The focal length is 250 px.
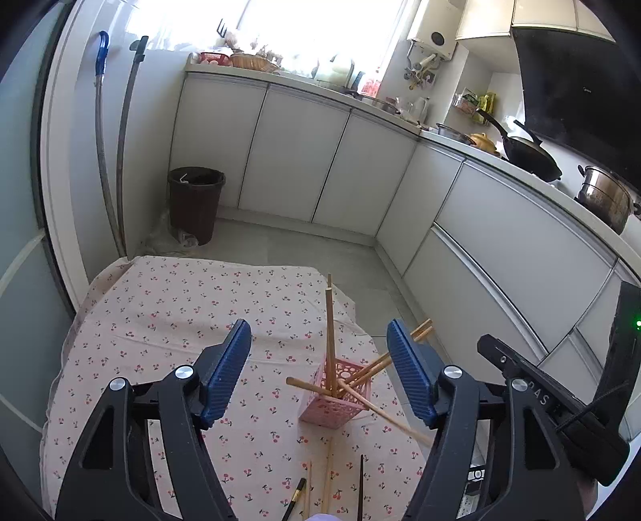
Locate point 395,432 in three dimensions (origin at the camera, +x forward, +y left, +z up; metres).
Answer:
(0.341, -0.131, -0.297)

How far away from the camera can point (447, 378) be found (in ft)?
0.24

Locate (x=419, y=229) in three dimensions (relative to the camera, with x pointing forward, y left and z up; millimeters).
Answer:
(1071, -457, 148)

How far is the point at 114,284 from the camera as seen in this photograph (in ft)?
1.29

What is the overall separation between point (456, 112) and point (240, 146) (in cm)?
135.9

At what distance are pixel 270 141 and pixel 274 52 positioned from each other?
2.701ft

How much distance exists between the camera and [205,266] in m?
0.53

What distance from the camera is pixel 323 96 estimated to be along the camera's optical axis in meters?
0.93

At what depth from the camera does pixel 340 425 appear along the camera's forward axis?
0.32 meters

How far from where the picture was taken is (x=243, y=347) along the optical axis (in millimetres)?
104

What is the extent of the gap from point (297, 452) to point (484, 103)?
1868 millimetres

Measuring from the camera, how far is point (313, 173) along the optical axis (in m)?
1.16

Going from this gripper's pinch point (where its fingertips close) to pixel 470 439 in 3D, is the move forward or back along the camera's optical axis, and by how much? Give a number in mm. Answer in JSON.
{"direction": "back", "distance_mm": 84}

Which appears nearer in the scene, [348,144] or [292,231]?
[348,144]

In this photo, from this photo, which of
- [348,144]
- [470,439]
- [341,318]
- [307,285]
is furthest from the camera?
[348,144]

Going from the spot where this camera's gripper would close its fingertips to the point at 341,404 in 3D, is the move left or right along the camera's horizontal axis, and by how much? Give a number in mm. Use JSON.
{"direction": "right", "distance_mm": 26}

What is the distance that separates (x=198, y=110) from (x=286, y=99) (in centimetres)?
40.5

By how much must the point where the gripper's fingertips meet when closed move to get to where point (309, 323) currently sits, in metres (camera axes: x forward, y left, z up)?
(0.365, 0.021, -0.090)

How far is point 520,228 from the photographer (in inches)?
22.65

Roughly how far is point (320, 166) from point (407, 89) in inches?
39.98

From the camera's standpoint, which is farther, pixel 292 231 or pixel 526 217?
pixel 292 231

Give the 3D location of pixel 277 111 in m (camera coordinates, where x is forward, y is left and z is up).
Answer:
(0.942, 0.189, 0.669)

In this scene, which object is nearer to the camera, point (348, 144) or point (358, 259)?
point (348, 144)

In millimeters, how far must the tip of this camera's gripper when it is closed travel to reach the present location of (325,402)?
213

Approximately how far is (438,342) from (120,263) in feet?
3.52

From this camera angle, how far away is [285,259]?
3.732ft

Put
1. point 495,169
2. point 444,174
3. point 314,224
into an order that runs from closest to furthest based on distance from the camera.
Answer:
point 495,169 < point 444,174 < point 314,224
